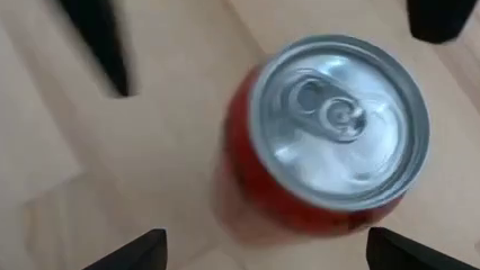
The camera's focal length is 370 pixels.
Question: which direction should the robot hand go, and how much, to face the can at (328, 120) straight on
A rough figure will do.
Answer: 0.02 metres to the right, 0.03 metres up

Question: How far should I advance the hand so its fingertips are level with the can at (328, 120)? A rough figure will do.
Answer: 0.01 metres

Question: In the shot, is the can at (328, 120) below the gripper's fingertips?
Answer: no

